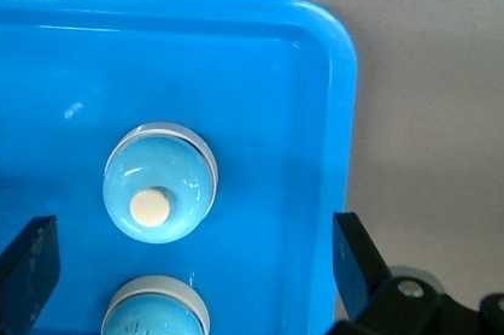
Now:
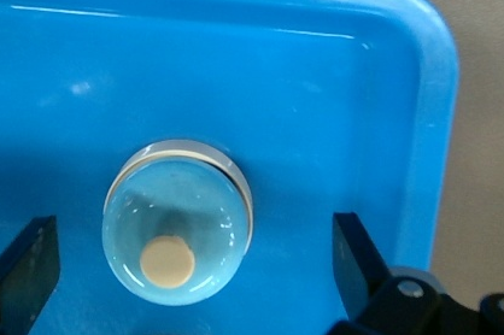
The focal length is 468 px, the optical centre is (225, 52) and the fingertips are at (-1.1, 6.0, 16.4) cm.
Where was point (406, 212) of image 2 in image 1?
[325, 171]
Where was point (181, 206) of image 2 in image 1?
[161, 169]
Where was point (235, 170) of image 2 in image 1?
[201, 142]
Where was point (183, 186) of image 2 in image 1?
[162, 155]
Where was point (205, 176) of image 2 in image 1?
[178, 148]
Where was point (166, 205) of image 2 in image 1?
[149, 169]
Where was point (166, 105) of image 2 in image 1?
[149, 96]
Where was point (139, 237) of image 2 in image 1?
[129, 193]
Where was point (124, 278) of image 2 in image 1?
[120, 224]
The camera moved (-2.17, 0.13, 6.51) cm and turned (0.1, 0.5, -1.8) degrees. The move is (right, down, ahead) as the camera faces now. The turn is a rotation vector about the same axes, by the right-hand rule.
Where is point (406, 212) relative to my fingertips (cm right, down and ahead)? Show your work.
Same point in image 1: (325, 171)
Lens distortion: small
Without the rotation = (325, 171) rotated by (-0.1, -0.5, 1.8) degrees = (317, 175)
Parallax in x = 317 - 406 = -89 px
Pixels from centre = 317 - 225 = 92 px
Depth = (focal length * move right - pixels from centre * move ahead) / parallax = (468 * (-2.17) - 92 * 6.51) / (-89) = (-1015.56 - 598.92) / (-89) = -1614.48 / (-89) = 18.1 cm
Right of the camera = (x - centre x) * depth / focal length = (406 - 225) * 18.1 / 468 = 7.0 cm
Down from the camera = (y - centre y) * depth / focal length = (212 - 52) * 18.1 / 468 = 6.2 cm
From the fingertips = (right, down, depth) - fingertips = (7.0, 6.2, 18.1) - (-1.1, 6.0, 16.4) = (8.1, 0.2, 1.7) cm
Between the fingers? no
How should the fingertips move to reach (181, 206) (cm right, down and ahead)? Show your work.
Same point in image 1: (161, 169)
Lens distortion: small
Without the rotation = (161, 169) rotated by (-0.1, -0.5, 1.8) degrees = (153, 168)
Parallax in y = 168 - 206 = -38 px
Pixels from centre = 168 - 52 = 116 px
Depth = (focal length * move down - pixels from centre * move ahead) / parallax = (468 * 0.13 - 116 * 6.51) / (-38) = (60.84 - 755.16) / (-38) = -694.32 / (-38) = 18.3 cm
Right of the camera = (x - centre x) * depth / focal length = (181 - 225) * 18.3 / 468 = -1.7 cm
Down from the camera = (y - centre y) * depth / focal length = (206 - 52) * 18.3 / 468 = 6.0 cm
From the fingertips = (right, down, depth) - fingertips = (-1.7, 6.0, 18.3) - (-1.1, 6.0, 16.4) = (-0.6, 0.0, 1.9) cm
Between the fingers? no
